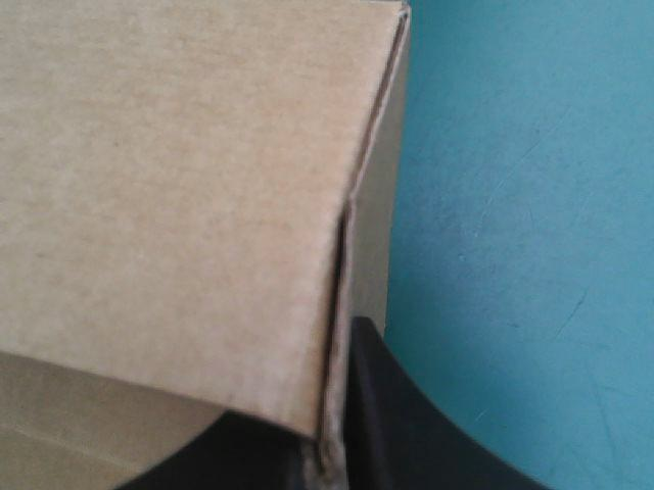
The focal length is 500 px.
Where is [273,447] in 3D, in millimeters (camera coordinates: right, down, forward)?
(-7, 31, 68)

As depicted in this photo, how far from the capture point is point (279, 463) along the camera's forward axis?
0.210 ft

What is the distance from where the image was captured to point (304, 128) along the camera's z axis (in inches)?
4.37

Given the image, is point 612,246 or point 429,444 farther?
point 612,246

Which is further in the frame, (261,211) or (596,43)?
(596,43)

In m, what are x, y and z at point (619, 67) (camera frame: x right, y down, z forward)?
(0.175, -0.092, 0.304)

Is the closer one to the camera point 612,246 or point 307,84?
point 307,84

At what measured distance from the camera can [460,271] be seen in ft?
0.987

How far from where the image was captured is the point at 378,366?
0.307 feet

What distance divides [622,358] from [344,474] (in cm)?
24.0

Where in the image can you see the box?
(175,204)

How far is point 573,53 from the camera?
12.34 inches

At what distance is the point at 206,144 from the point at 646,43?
305 millimetres

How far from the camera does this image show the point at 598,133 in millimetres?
299

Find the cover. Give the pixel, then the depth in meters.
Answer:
[204,194], 0.101 meters

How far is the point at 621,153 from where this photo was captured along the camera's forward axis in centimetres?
29.3

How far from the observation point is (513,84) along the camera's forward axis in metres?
0.319

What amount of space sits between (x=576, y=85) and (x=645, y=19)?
5.7cm
